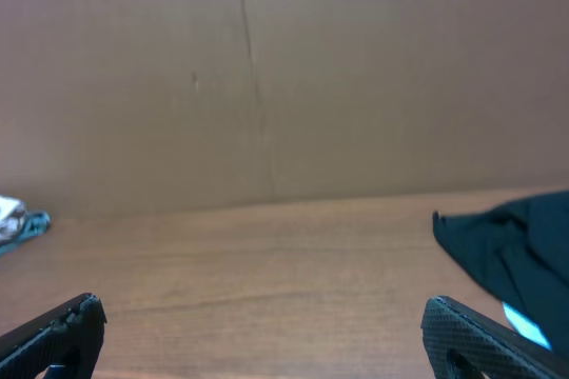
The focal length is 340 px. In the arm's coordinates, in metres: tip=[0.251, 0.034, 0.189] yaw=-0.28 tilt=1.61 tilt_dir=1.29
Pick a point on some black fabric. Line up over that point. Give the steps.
Black fabric: pixel (526, 246)
Where the gripper would land: below the image
Gap right in the image ≈ 0.283 m
Gap up in the image ≈ 0.270 m
Image right, in the arm's axes = (cos(yaw), sin(yaw)) = (cos(-0.28), sin(-0.28)) = (0.961, -0.276)
Image up, in the arm's axes = (-sin(yaw), cos(yaw)) = (0.276, 0.961)
Move = gap right · image right + gap up · image up = 0.283 · (0.961, -0.276) + 0.270 · (0.276, 0.961) = (0.346, 0.181) m
Target = tip + move = (0.251, 0.034) + (0.346, 0.181) = (0.597, 0.215) m
Length of the move = √(0.346² + 0.181²) = 0.390 m
Lined up before moving (within 0.02 m)? 0.390 ≥ 0.02, so no
